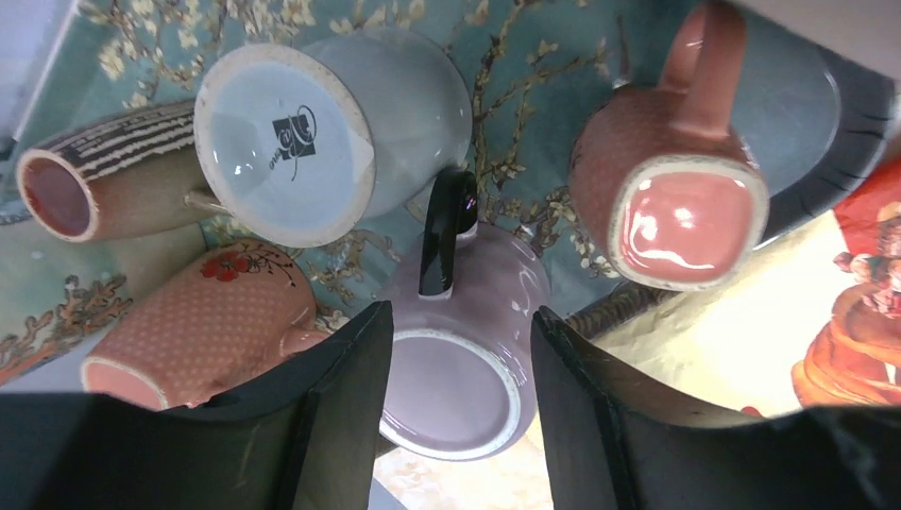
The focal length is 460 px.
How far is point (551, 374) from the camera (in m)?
0.109
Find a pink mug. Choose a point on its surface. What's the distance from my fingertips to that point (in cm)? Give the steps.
Where the fingertips would meet: pixel (457, 314), depth ≈ 14.9 cm
Pink mug: pixel (667, 186), depth ≈ 13.3 cm
Forward = object depth - fingertip depth = 13.3 - 14.9 = -1.6 cm
Right of the fingertips ≈ 6.1 cm
Down from the fingertips ≈ -3.9 cm
Distance = sqrt(forward^2 + right^2 + down^2) = sqrt((-1.6)^2 + 6.1^2 + (-3.9)^2) = 7.4 cm
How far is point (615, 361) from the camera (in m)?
0.097
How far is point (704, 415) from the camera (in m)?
0.062
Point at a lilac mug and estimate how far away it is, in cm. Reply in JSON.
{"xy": [468, 287], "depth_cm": 19.3}
